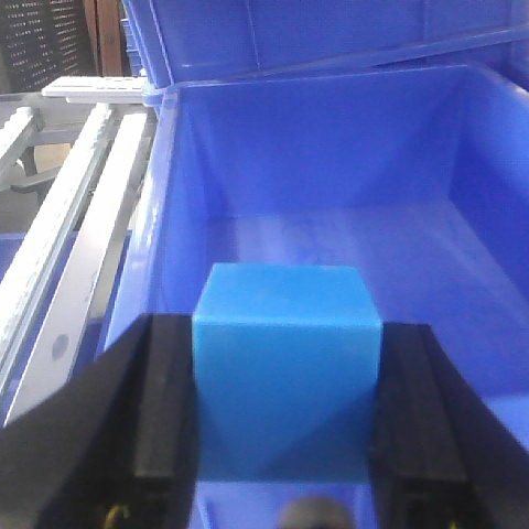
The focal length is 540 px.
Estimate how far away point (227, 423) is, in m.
0.104
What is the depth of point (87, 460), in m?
0.068
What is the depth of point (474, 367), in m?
0.463
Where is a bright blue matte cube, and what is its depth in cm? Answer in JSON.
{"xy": [289, 331], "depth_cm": 9.7}
